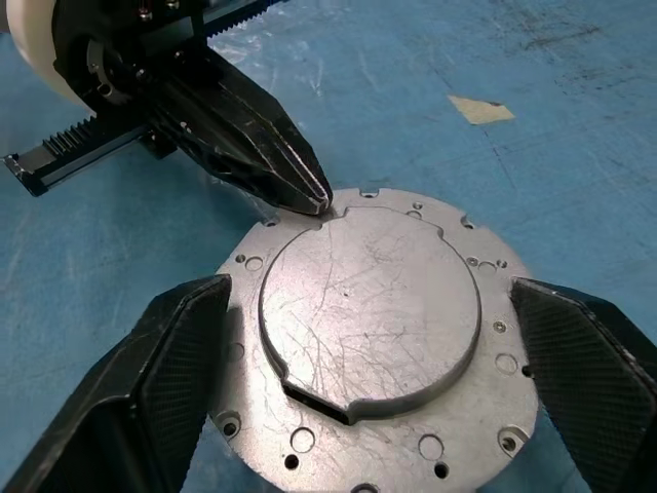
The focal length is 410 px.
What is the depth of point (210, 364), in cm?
8.6
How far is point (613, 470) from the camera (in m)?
0.065
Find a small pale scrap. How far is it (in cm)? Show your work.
Pixel: (477, 112)
Edges: (458, 109), (513, 118)
Apparent span = √((513 - 458)² + (118 - 109)²) = 56 px
Physical span ≈ 2.8 cm
Depth = focal length · physical span / apparent span = 410 · 2.8 / 56 = 20.5 cm
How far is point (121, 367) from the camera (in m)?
0.063
